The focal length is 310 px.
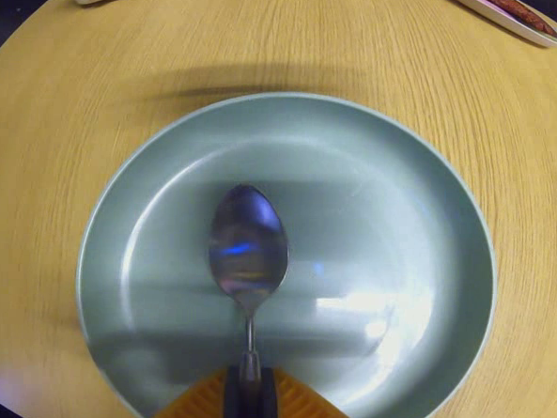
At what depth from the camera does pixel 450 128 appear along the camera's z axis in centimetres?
17.9

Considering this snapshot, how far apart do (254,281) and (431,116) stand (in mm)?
165

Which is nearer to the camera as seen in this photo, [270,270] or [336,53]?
[270,270]

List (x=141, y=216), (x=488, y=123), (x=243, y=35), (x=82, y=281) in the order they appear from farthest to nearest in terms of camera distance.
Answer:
(x=243, y=35), (x=488, y=123), (x=141, y=216), (x=82, y=281)

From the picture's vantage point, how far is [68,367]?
148mm

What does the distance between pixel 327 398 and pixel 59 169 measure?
253 mm

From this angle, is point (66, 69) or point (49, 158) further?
point (66, 69)

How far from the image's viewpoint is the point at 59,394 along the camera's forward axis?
0.142 m

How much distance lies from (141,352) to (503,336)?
0.220 metres

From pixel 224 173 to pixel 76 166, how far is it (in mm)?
118

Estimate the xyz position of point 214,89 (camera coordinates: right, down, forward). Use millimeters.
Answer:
(-42, -96, 196)

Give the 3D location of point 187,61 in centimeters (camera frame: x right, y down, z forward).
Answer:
(-6.6, -13.5, 20.7)

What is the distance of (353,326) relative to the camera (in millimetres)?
146

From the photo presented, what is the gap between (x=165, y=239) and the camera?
0.158 m

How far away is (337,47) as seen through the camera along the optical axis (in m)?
0.202

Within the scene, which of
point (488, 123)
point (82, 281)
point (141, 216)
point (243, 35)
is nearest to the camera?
point (82, 281)

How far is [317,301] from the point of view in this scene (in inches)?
5.92

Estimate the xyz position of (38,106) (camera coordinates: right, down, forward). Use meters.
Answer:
(-0.221, -0.126, 0.213)

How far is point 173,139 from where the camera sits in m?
0.150

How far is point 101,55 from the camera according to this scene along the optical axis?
0.731ft

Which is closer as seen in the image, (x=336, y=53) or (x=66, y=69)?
(x=336, y=53)

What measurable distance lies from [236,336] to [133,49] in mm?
277

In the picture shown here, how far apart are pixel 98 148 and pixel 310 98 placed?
15.0cm
